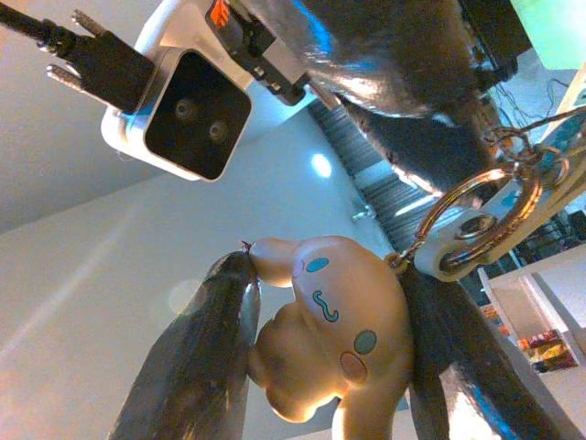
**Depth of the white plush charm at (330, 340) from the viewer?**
0.069m.

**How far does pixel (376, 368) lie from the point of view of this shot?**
0.071m.

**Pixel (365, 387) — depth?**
0.072m.

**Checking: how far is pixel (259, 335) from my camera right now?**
0.087m.

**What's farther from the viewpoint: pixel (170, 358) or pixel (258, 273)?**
Pixel (258, 273).

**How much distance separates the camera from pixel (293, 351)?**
0.081m.

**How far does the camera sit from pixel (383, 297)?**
0.068m.

